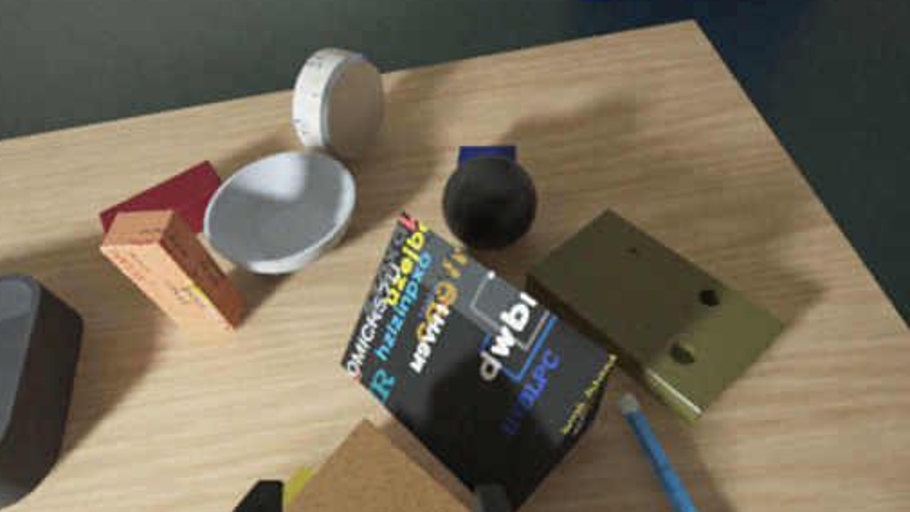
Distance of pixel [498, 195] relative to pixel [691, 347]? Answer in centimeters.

14.6

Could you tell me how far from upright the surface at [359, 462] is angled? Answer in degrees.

70

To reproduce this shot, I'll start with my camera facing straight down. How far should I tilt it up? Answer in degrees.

39

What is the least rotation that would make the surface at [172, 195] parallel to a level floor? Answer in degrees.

0

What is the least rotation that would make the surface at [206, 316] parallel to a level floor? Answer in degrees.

90

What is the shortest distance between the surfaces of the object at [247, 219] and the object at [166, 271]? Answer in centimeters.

0.9

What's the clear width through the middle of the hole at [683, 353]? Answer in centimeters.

1.5

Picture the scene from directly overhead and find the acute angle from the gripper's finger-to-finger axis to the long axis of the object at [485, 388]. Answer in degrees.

45

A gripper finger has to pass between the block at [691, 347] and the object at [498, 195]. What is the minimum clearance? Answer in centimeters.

2.2

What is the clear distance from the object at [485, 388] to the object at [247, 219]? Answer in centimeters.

5.9

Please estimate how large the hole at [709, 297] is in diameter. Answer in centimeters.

1.3

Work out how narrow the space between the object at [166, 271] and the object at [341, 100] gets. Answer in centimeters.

13.0

